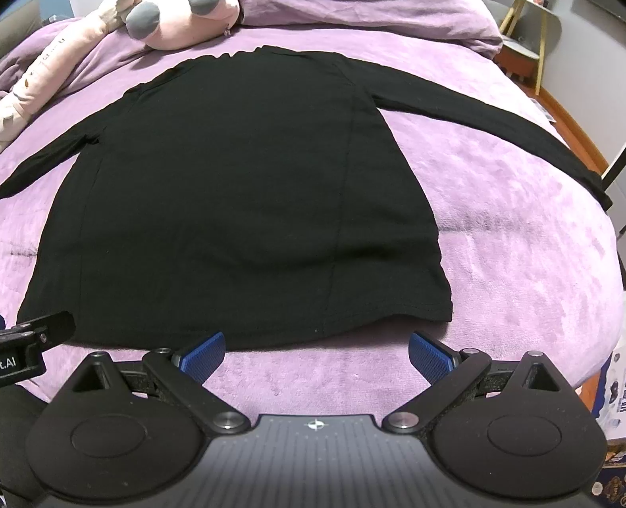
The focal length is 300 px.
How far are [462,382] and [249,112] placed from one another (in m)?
0.374

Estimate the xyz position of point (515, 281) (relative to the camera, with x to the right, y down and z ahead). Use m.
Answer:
(0.189, 0.024, 0.229)

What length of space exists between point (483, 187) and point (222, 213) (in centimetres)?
26.5

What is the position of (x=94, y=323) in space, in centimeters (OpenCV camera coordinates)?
(-20.8, 6.4, 21.9)

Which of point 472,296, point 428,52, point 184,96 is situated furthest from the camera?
point 428,52

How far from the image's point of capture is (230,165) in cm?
29.5

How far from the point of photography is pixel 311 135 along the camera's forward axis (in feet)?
1.023

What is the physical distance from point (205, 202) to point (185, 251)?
54 millimetres

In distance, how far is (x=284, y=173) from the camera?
28.4 cm

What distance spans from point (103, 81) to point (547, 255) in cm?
97.4

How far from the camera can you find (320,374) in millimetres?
205

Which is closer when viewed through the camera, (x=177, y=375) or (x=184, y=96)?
(x=177, y=375)

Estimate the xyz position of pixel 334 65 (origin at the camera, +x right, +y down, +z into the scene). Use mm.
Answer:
(34, -310, 415)

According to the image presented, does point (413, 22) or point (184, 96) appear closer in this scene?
point (184, 96)

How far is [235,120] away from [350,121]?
0.467 feet

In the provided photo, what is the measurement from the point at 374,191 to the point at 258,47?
1.451 ft

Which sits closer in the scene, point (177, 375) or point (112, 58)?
point (177, 375)

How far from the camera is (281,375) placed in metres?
0.205

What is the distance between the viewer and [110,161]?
32.3cm

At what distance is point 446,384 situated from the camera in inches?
2.67

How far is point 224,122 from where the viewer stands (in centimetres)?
33.8

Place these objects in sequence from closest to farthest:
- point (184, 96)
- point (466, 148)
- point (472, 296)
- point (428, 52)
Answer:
point (472, 296)
point (466, 148)
point (184, 96)
point (428, 52)

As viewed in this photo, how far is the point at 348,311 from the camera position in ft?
0.721
